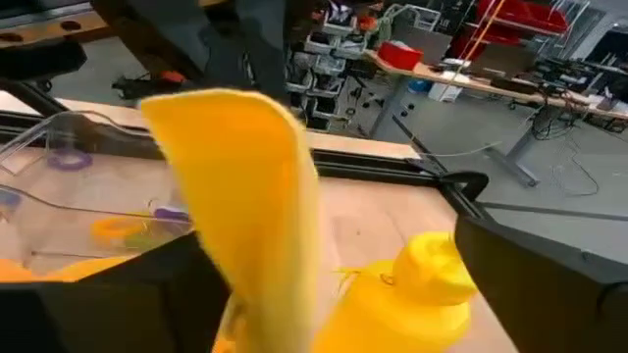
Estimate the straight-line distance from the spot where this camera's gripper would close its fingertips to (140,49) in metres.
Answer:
0.10

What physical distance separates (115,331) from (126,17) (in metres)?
0.11

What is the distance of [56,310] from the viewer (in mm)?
39

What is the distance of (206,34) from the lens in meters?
0.10

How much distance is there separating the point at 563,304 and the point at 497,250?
0.02 m

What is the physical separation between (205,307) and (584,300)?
0.08 m

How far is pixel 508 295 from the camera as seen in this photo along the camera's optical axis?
8.0 cm

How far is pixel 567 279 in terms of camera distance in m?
0.06

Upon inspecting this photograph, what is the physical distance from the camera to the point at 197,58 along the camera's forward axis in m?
0.10

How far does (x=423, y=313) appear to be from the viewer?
0.558ft

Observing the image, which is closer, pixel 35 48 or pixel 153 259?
pixel 153 259

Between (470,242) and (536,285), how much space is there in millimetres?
25

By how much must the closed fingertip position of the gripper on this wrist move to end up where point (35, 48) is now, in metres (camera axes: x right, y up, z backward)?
(-0.128, 0.073, -0.024)

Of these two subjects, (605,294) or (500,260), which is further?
(500,260)

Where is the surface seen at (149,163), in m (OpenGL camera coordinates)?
(-0.209, 0.017, -0.405)

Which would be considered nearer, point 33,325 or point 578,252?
point 33,325

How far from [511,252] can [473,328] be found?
0.36 meters

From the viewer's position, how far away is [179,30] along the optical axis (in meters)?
0.10

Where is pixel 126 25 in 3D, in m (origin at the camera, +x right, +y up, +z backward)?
(-0.068, 0.055, -0.114)

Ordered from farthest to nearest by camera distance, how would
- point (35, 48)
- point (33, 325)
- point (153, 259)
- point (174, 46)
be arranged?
point (35, 48) > point (174, 46) > point (153, 259) > point (33, 325)

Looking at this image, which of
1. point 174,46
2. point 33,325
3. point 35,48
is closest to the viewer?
point 33,325

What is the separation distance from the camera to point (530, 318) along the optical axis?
7.3 centimetres

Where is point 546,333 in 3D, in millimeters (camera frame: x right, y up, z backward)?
(51, -35, -69)

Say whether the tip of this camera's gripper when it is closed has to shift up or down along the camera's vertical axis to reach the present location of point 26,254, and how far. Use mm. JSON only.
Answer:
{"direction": "down", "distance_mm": 49}

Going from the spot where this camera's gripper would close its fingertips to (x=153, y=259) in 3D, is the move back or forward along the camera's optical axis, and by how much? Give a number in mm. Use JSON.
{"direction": "back", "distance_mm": 41}

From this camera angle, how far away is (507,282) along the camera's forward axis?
8.0cm

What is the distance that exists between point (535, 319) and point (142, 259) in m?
0.09
